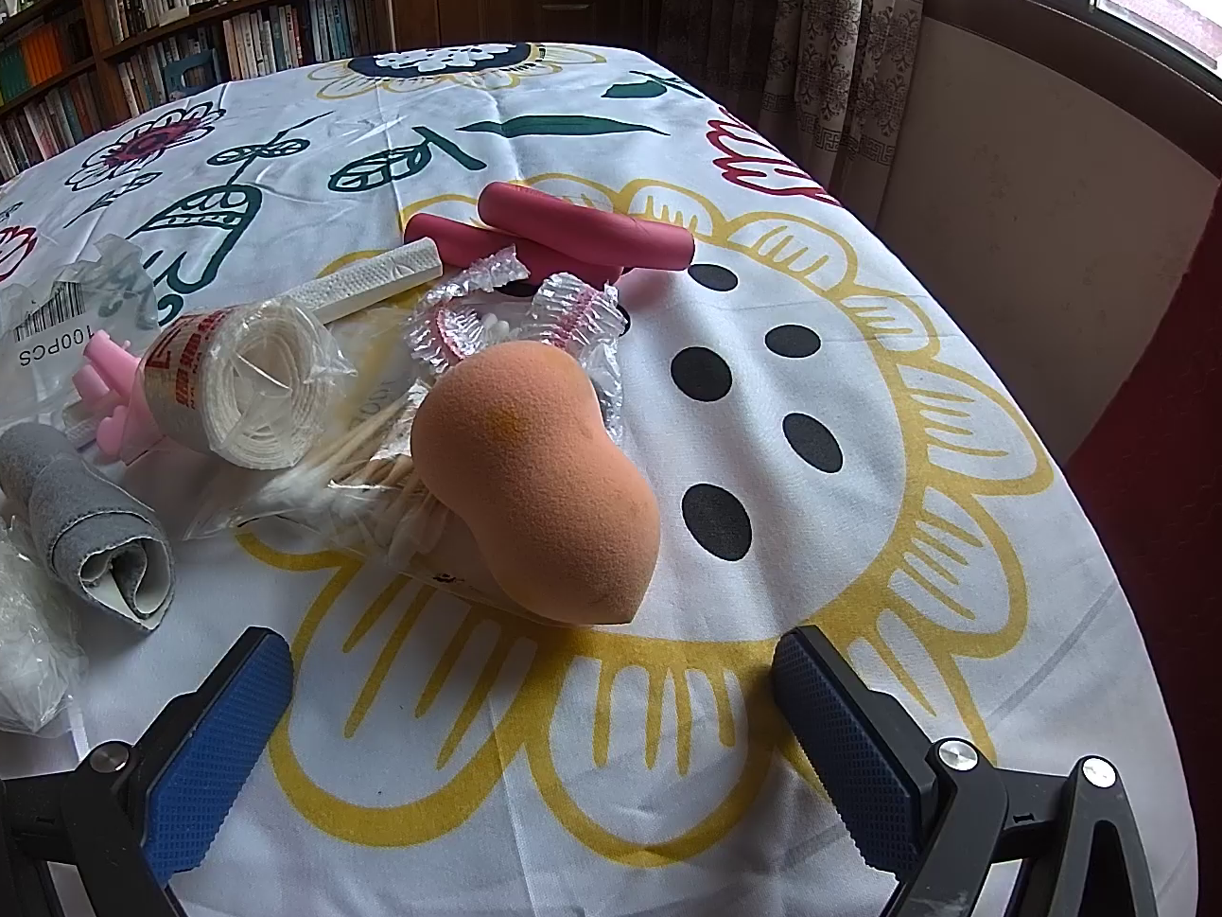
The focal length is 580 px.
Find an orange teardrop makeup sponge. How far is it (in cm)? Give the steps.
Pixel: (513, 449)
Opposite edges: (466, 360), (614, 623)
Size in pixels = √((614 - 466)² + (623 - 360)²) = 302 px
True size ≈ 5.5 cm
Distance = focal length · true size / size in pixels = 580 · 5.5 / 302 = 10.6 cm
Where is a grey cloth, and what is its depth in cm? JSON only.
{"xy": [97, 538], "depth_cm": 9.5}
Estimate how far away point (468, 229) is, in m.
0.183
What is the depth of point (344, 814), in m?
0.090
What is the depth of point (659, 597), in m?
0.118
